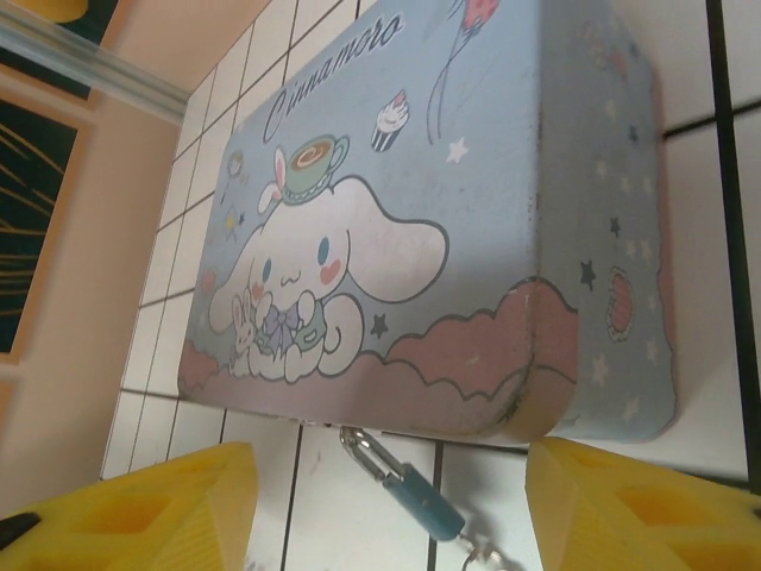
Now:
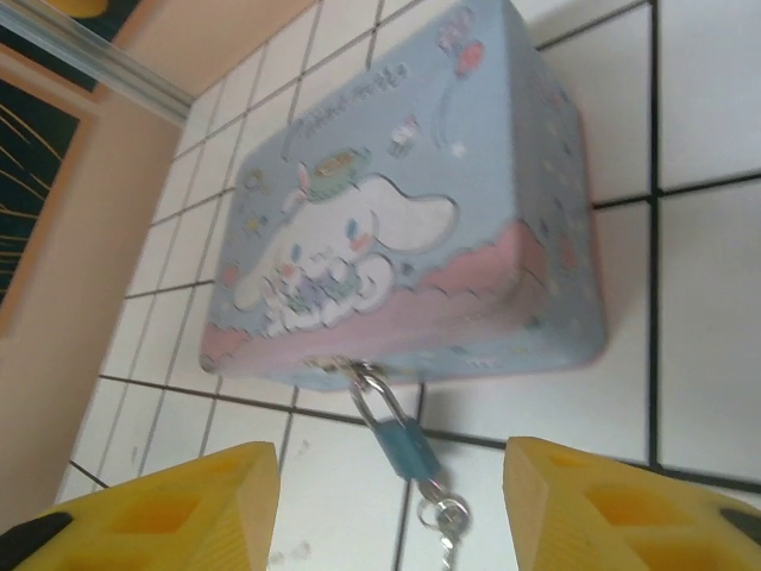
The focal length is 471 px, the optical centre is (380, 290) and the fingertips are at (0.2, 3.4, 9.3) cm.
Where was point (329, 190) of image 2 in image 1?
[305, 192]
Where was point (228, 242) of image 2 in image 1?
[210, 240]
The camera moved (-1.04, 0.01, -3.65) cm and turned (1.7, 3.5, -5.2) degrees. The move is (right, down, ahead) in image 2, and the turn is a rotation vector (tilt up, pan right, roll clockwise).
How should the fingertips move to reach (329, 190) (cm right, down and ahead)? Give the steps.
Match in image 1: (305, 192)
Lens distortion: small
Without the rotation = (305, 192) rotated by (-1.7, -3.5, 5.2) degrees = (284, 198)
Shift in x = 284 − 329 = -45 px
Pixels from centre = 284 − 380 = -96 px
Depth = (focal length × move right − pixels from centre × move ahead) ÷ shift = (471 × (-1.04) − (-96) × (-3.65)) ÷ (-45) = (-489.84 − 350.4) ÷ (-45) = -840.24 ÷ (-45) = 18.7 cm
Right of the camera = (x − centre x) × depth ÷ focal length = (329 − 380) × 18.7 ÷ 471 = -2.0 cm
Down from the camera = (y − centre y) × depth ÷ focal length = (190 − 290) × 18.7 ÷ 471 = -4.0 cm
Offset = (right, down, depth) − fingertips = (-2.0, -4.0, 18.7) − (0.2, 3.4, 9.3) = (-2.2, -7.4, 9.4) cm
Would closing now pinch that exact spot? no
